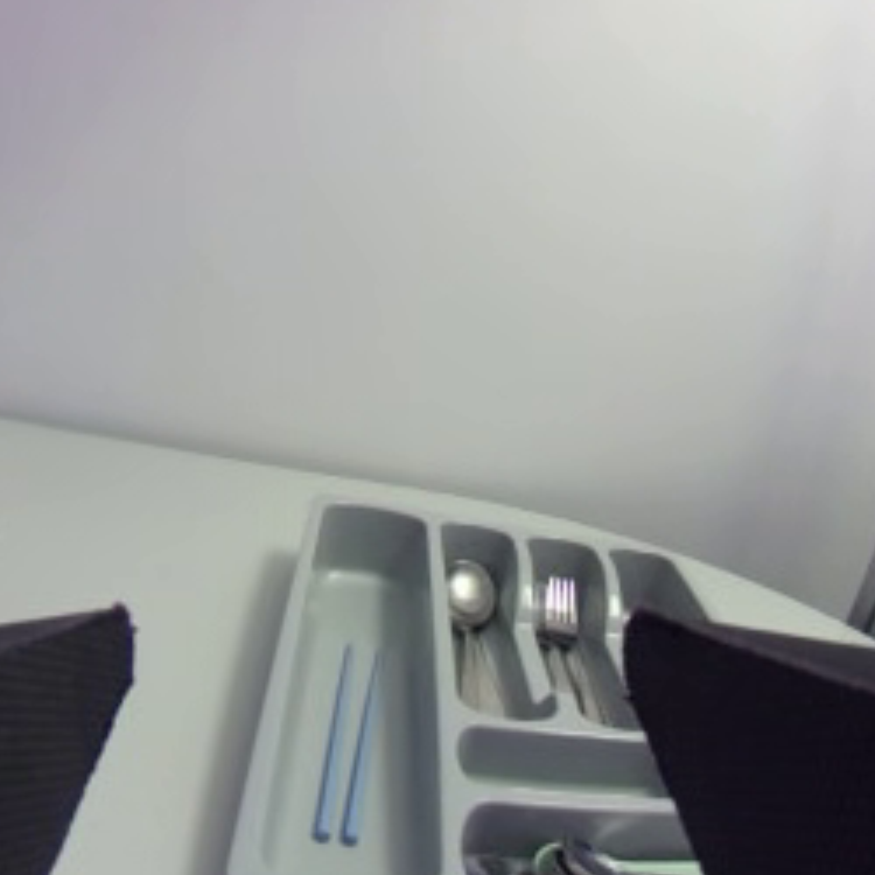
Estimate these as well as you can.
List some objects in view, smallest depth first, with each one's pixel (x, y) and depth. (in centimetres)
1. silver spoon: [470, 586], 56.2 cm
2. silver fork: [558, 610], 56.3 cm

